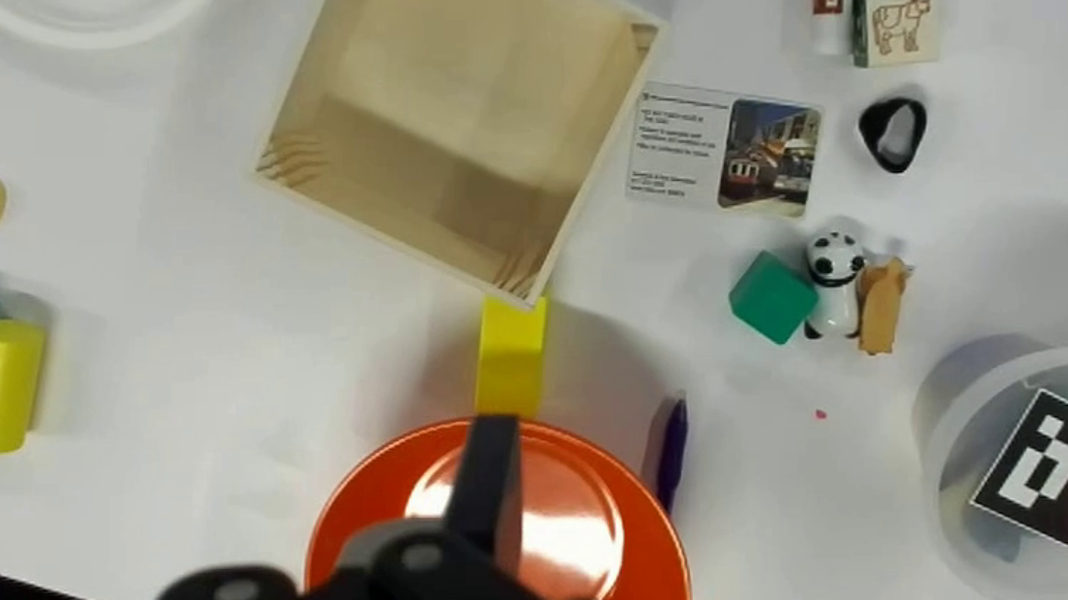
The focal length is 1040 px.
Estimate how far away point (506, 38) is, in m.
0.471
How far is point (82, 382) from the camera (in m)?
0.526
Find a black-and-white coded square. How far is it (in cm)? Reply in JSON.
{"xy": [1027, 491], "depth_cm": 44.4}
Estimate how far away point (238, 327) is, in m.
0.517
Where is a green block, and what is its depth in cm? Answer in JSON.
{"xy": [775, 293], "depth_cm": 47.7}
